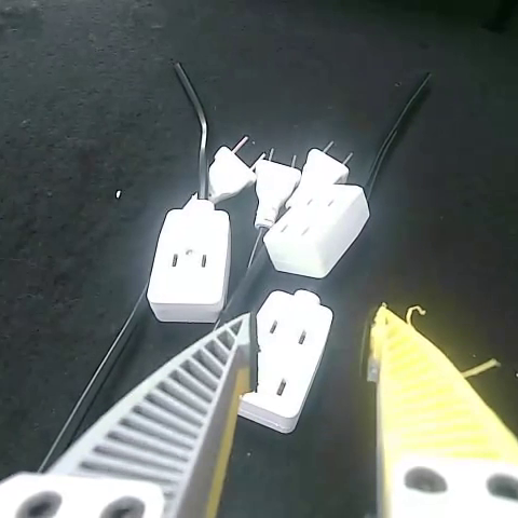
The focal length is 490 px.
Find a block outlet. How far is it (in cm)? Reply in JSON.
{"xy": [315, 227], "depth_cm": 20.9}
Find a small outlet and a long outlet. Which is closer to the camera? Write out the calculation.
Small outlet: pixel (287, 367), depth: about 17.6 cm
Long outlet: pixel (190, 259), depth: about 20.3 cm
Comparison: 17.6 < 20.3
Answer: small outlet
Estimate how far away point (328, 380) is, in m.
0.200
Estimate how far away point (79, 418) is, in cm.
18.0
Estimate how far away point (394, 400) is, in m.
0.090
